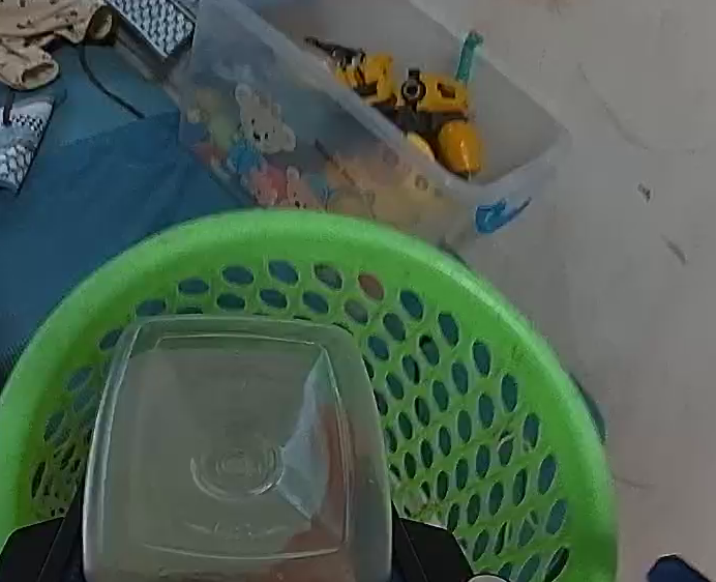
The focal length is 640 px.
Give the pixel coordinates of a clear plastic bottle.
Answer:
[229,438]

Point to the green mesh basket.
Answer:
(332, 231)

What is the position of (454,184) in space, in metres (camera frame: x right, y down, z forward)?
(0.091, -0.097, 0.582)

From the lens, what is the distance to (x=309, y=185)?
0.703 metres

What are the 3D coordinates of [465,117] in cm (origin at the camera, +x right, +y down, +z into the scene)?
(13.9, -21.4, 77.4)

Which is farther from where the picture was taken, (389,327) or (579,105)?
(579,105)

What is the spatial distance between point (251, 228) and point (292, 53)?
40.4 cm

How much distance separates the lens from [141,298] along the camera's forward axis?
0.255 metres

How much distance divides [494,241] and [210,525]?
34.51 inches

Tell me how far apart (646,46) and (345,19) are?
1.437 ft

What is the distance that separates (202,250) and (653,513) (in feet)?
3.002

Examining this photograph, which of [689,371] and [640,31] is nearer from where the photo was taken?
[640,31]

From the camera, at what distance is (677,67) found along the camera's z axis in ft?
2.216

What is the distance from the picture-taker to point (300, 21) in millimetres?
894

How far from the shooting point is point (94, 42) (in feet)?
2.880

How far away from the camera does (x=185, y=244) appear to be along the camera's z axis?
10.33 inches

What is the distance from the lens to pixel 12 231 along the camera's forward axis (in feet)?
2.021

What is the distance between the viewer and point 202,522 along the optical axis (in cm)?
8.0

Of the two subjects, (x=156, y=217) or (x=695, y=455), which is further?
(x=695, y=455)
